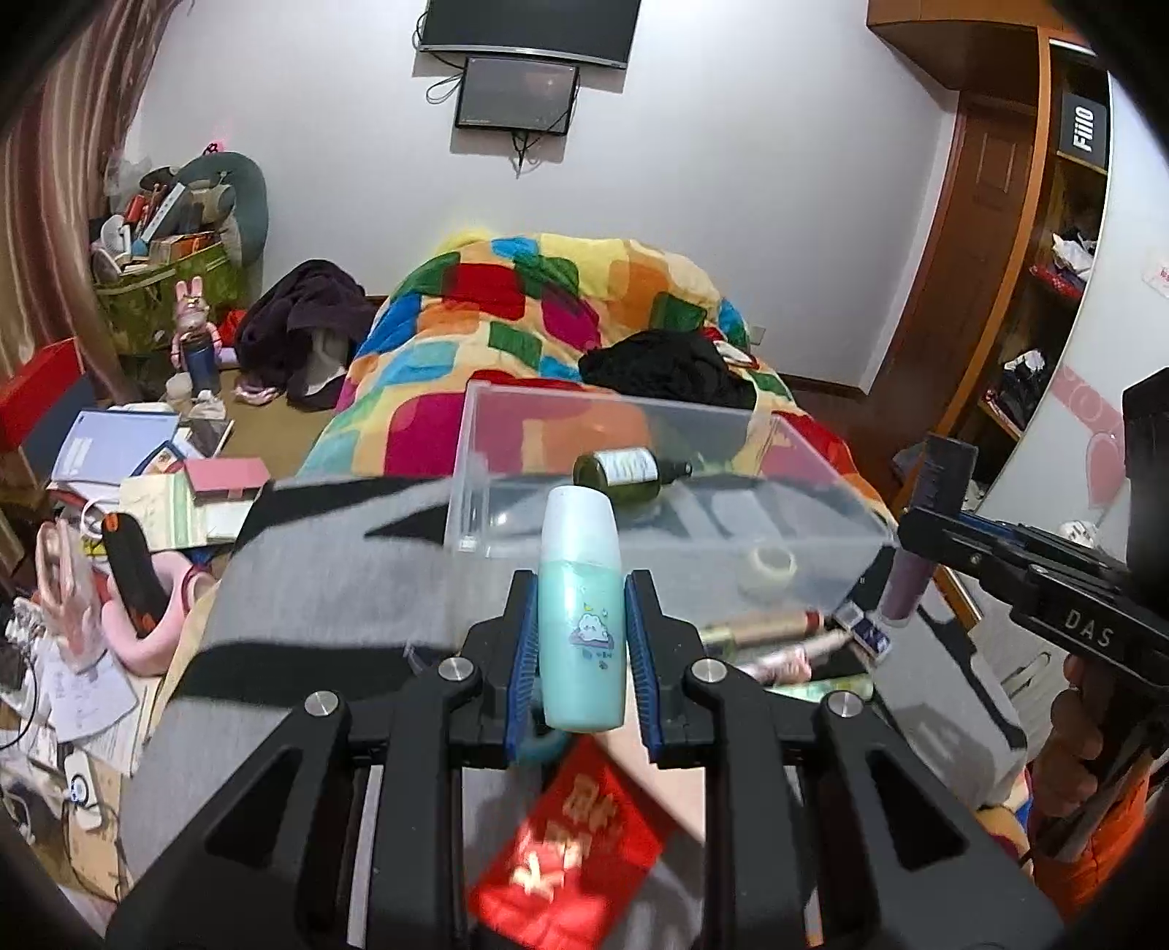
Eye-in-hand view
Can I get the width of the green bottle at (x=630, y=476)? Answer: I'd put it at 1.6 inches.
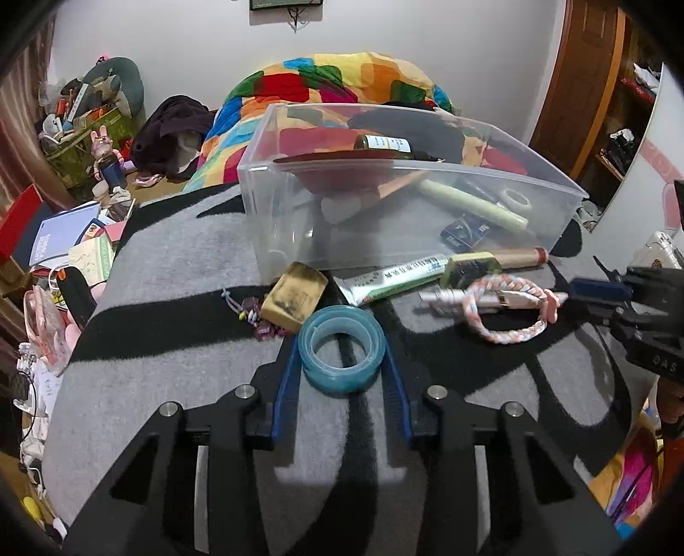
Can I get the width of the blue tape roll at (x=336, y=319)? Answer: I'd put it at 1.4 inches.
